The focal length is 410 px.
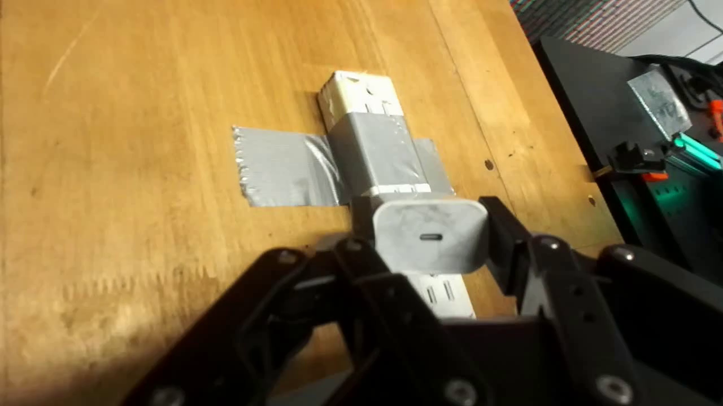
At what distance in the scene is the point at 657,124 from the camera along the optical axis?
0.551m

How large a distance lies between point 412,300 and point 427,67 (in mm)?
288

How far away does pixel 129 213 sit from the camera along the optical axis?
0.184 metres

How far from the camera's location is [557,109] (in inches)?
16.98

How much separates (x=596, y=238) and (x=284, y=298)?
1.153ft

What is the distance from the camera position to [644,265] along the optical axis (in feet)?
0.370

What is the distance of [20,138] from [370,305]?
17.5cm

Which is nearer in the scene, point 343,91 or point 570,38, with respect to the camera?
point 343,91

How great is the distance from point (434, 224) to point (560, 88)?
0.386m

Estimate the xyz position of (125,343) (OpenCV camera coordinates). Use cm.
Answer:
(-9.4, 5.5, 16.5)

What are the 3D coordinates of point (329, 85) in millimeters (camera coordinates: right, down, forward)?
(-20, -71, 248)

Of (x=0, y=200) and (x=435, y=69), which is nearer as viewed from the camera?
(x=0, y=200)

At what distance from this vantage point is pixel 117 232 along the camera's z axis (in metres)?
0.179

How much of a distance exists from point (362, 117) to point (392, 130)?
2.0 centimetres

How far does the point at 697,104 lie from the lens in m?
0.666

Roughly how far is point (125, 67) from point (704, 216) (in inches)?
23.14

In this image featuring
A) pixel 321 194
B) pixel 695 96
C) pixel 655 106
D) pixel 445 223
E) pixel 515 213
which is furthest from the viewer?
pixel 695 96

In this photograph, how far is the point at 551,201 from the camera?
1.173 ft

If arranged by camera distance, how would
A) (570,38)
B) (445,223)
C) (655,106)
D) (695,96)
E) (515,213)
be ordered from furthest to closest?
(570,38)
(695,96)
(655,106)
(515,213)
(445,223)

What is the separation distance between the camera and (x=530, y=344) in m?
0.087

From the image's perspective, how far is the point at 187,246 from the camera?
19.1cm

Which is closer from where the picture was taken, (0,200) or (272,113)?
(0,200)

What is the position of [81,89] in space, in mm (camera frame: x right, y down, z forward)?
(-132, -54, 194)
